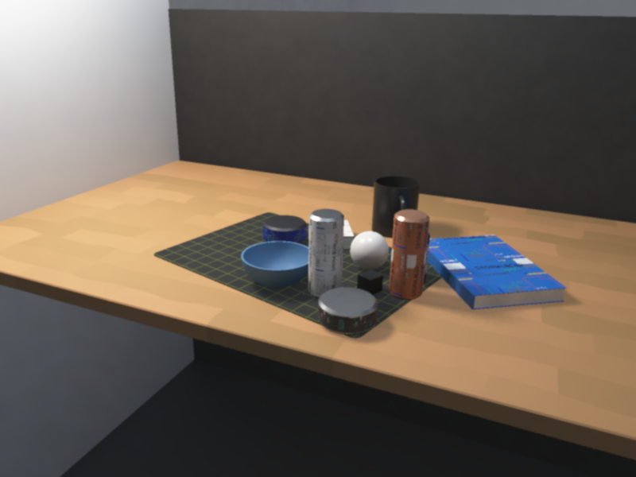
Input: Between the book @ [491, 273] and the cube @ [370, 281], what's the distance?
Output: 20.9 centimeters.
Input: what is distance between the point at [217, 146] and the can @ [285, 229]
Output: 65.0 centimeters.
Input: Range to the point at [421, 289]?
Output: 88.0 centimeters.
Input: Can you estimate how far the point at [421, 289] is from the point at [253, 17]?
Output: 91.8 centimeters.
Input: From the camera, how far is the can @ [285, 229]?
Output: 106.1 centimeters.
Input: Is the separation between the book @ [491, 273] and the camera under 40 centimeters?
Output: No.
